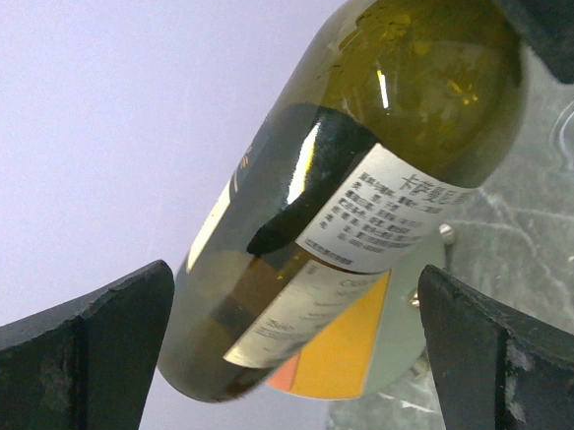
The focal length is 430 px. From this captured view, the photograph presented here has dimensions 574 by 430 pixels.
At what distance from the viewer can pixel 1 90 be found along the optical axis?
51.7 centimetres

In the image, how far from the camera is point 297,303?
15.7cm

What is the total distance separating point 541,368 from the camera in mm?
70

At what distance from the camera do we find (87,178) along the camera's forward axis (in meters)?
0.54

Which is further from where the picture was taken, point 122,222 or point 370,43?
point 122,222

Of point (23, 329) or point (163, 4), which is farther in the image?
point (163, 4)

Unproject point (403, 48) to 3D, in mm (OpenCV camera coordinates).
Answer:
(30, -43, 109)

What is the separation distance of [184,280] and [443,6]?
0.14 metres

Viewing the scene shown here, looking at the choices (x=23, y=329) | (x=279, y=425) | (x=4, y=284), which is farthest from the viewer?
(x=279, y=425)

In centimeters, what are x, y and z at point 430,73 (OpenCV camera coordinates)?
(3.7, -3.7, 10.9)

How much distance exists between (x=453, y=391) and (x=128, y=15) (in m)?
0.63

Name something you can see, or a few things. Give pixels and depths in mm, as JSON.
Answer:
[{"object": "bottle", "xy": [369, 181], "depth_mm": 120}]

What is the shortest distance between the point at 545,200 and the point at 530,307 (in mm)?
103

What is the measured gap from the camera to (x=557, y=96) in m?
0.40

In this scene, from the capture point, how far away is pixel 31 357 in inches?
2.92

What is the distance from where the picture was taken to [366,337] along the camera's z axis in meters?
0.41

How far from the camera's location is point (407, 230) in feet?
0.43

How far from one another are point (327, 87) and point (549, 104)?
39.1 cm
